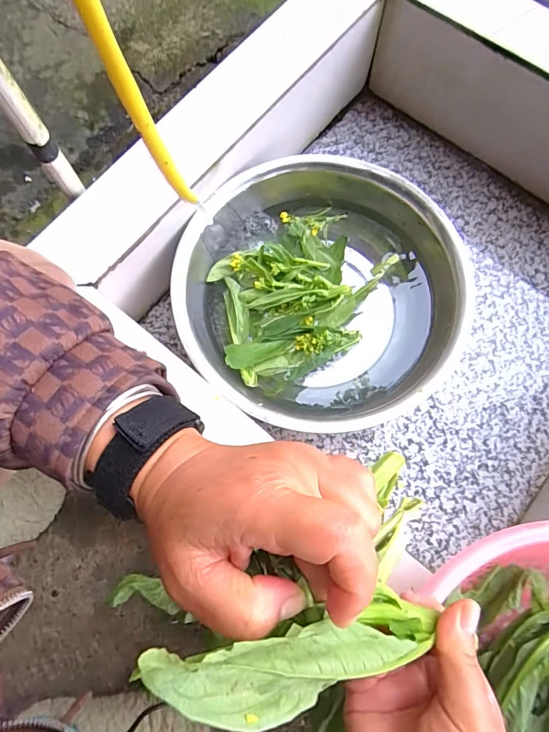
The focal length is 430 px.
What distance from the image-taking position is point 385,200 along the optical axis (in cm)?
58.4

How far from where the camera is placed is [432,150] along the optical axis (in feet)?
2.345

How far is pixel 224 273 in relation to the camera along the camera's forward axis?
23.68 inches

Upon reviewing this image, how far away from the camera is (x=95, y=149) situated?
715 millimetres

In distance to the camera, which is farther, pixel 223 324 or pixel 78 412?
pixel 223 324

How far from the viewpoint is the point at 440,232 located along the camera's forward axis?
1.871ft

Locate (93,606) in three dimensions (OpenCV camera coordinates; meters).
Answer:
(-0.241, 0.320, 0.570)

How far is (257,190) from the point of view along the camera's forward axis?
1.994 ft

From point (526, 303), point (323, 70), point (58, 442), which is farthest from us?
point (526, 303)

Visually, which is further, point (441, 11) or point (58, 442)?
point (441, 11)

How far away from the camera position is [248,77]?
0.534m

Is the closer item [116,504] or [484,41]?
[116,504]

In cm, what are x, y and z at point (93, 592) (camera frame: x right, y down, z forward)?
(-24.2, 30.3, 57.5)

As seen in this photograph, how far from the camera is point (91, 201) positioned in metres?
0.522

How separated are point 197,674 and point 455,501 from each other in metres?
0.519

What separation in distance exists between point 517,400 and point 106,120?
78.5cm

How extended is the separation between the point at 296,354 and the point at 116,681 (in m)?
0.482

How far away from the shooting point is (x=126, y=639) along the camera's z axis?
1.832 feet

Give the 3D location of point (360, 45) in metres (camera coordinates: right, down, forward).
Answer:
(0.125, -0.465, 0.622)

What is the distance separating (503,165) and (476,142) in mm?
57

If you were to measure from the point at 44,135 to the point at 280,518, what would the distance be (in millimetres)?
468

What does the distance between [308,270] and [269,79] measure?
0.786 ft

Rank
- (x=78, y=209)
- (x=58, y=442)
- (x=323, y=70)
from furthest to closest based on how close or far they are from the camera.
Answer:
(x=323, y=70)
(x=78, y=209)
(x=58, y=442)
